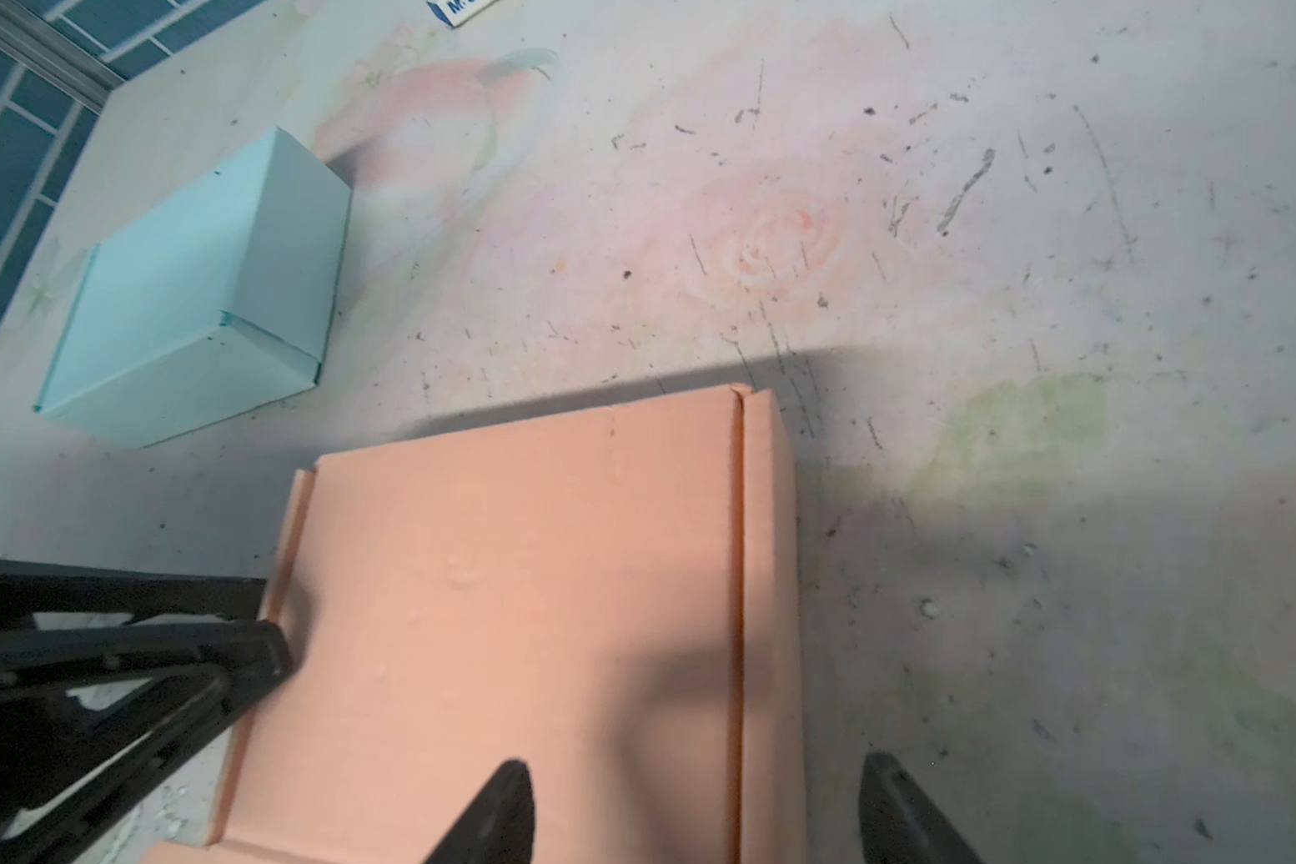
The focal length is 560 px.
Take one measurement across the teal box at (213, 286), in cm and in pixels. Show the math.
Physical size ≈ 15.8 cm
Opposite edges: (159, 441), (267, 135)
Size in pixels = √((267 − 159)² + (441 − 135)²) = 324 px
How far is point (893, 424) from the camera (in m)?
0.153
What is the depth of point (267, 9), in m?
0.440
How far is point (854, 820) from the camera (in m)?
0.130
